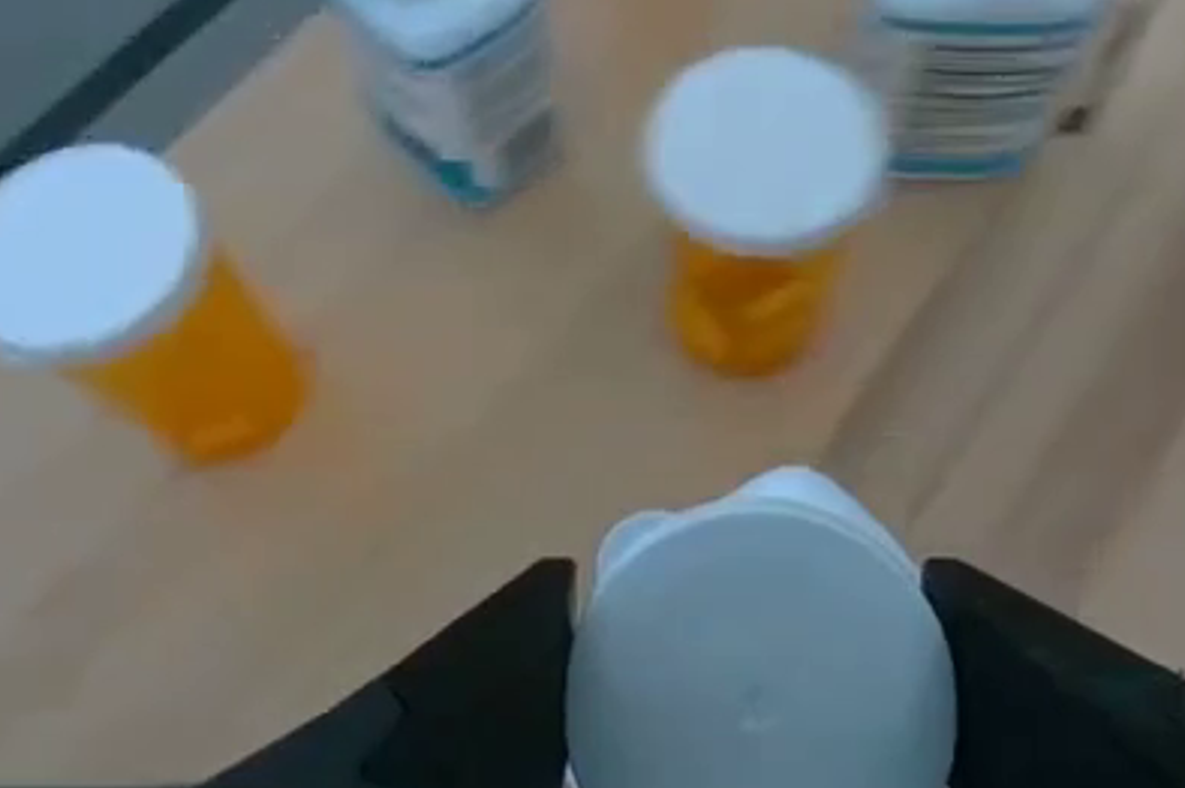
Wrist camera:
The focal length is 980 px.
If the orange bottle at 106,299 were knocked directly away from the white cap at 768,121, would it slide toward the left or right edge of the picture?
(a) left (b) right
(a) left
To make the white cap at 768,121 bump the orange bottle at 106,299 by a sideways shove, should the shove go rightward or leftward, as the camera sees it?
(a) rightward (b) leftward
(b) leftward
